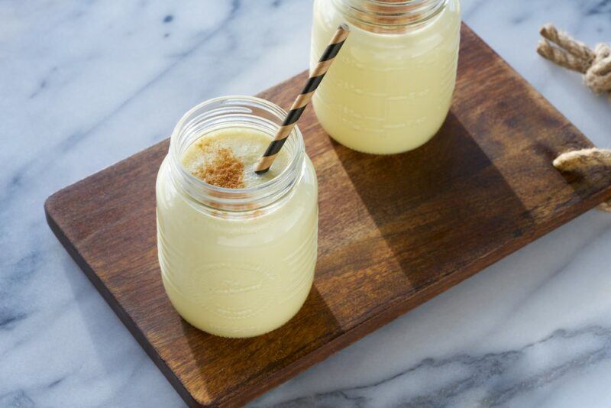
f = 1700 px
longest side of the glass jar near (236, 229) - 122 mm.
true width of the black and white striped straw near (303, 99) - 6 mm.
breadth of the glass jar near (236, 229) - 80 mm.
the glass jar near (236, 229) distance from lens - 839 mm.
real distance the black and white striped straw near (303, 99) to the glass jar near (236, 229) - 72 mm.
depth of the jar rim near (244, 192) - 824 mm.
